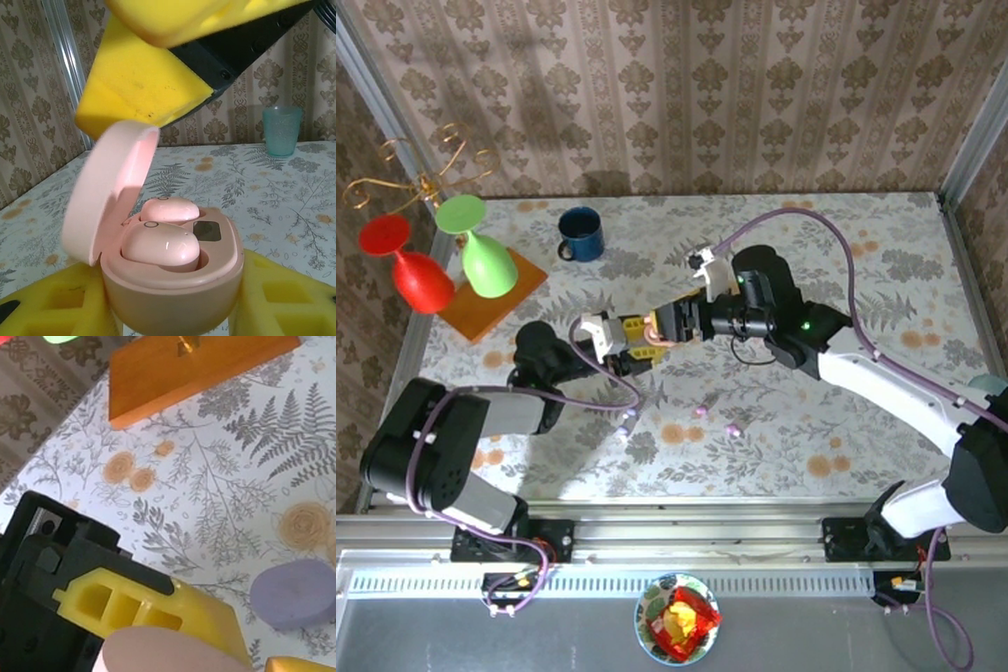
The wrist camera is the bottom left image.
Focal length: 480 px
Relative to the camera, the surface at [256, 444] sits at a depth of 43.6 cm.
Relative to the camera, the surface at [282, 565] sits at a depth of 33.9 cm.
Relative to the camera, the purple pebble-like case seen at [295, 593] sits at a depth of 32.3 cm.
